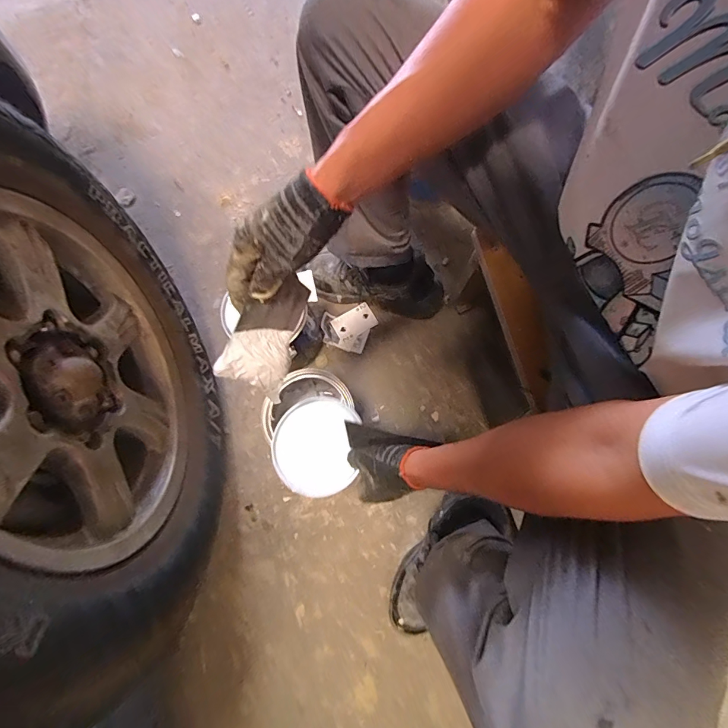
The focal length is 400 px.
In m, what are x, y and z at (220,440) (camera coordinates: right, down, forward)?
(-0.250, 0.135, 0.717)

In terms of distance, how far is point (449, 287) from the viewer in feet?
2.723

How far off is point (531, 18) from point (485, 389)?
57.5cm

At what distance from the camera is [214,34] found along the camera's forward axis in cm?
109.4

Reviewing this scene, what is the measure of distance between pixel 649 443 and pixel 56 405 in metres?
0.552

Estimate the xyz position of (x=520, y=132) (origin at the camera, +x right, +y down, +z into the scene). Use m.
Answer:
(0.152, -0.224, 0.385)

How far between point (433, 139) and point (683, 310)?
238mm

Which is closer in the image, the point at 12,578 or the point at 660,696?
the point at 660,696

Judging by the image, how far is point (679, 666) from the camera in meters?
0.237

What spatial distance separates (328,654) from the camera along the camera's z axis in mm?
674

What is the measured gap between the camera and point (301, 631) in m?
0.686

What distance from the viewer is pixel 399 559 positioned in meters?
0.714

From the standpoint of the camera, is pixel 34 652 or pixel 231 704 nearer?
pixel 34 652

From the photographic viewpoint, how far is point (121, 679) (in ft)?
1.282

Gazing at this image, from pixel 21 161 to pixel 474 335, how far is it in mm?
711

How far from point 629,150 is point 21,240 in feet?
1.916

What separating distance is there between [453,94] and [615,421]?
28.6 cm

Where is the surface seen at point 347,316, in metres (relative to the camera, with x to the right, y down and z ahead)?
(-0.034, -0.099, 0.840)

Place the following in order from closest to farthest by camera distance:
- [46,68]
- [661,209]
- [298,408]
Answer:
[661,209] → [298,408] → [46,68]

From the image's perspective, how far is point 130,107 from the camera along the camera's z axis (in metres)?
1.027

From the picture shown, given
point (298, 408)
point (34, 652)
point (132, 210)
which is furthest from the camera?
point (132, 210)

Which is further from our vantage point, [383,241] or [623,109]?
[383,241]

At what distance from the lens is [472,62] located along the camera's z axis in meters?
0.317
